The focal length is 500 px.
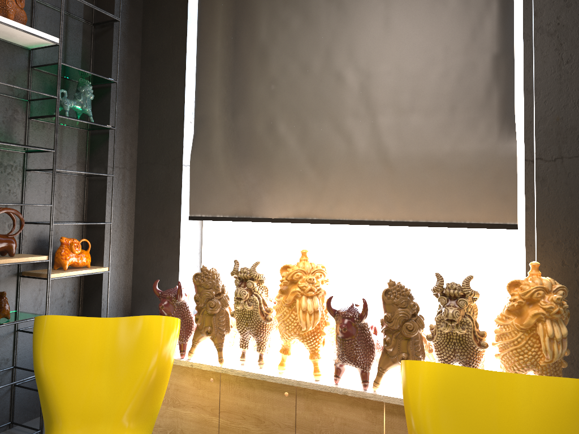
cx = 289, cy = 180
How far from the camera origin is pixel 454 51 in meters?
2.93

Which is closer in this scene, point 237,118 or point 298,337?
point 298,337

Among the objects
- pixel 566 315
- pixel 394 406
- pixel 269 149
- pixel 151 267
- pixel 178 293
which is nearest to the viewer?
pixel 566 315

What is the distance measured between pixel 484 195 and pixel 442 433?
1.56 meters

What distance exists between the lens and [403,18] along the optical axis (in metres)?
3.07

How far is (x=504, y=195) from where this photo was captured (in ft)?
9.05

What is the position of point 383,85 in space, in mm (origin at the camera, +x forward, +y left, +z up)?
(3094, -579, 593)

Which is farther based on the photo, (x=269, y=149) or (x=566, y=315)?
(x=269, y=149)

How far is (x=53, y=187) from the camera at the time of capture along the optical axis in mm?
3085

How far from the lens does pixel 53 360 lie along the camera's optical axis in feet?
7.09

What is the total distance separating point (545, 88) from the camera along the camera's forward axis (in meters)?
2.51

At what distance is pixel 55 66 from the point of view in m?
3.22

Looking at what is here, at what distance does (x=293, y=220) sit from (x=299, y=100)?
2.62ft

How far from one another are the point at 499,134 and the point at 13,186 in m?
2.94

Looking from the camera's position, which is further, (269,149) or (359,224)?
(269,149)

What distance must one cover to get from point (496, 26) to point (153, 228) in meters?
2.69

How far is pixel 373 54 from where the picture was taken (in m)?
3.13

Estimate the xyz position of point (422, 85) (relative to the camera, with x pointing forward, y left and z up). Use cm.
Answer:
(299, -80, 57)

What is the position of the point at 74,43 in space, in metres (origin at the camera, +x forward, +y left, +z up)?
(3.57, 1.54, 0.98)

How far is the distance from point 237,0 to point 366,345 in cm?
250

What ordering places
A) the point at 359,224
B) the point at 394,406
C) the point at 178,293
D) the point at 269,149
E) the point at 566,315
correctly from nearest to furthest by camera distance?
the point at 566,315
the point at 394,406
the point at 178,293
the point at 359,224
the point at 269,149

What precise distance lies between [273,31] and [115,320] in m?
2.13

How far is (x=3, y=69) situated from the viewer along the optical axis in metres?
3.08
